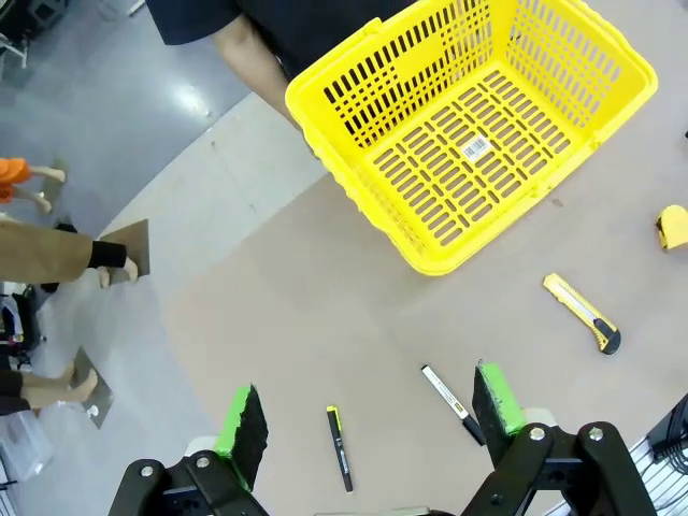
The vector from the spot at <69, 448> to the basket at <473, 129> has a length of 2625 millimetres.
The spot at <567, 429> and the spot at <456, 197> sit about 361 millimetres from each other.
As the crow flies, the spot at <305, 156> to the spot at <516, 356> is 1299 millimetres.
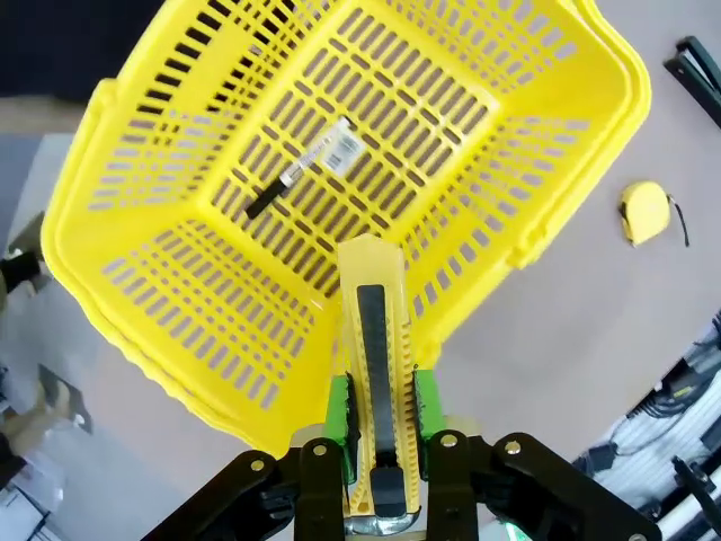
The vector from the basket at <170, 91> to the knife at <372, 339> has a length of 245 millimetres.
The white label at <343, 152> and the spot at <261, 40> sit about 137 millimetres from each other.
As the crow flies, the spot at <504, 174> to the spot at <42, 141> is 1862 millimetres.
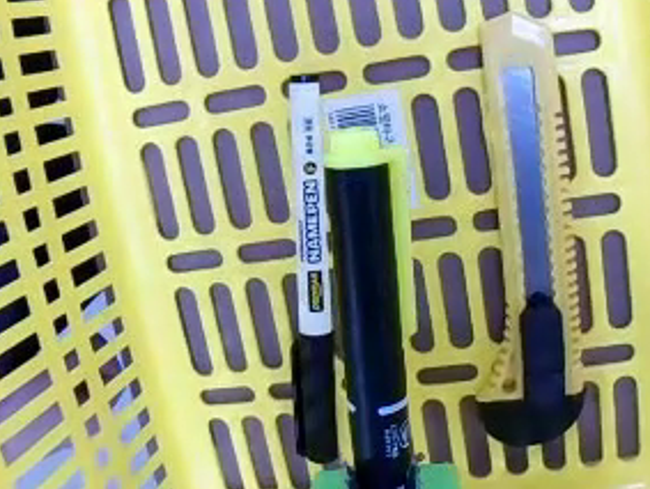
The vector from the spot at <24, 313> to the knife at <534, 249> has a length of 167 millimetres.
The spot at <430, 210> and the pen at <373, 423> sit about 161 millimetres from each other.
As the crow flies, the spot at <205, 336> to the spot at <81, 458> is 69 millimetres.
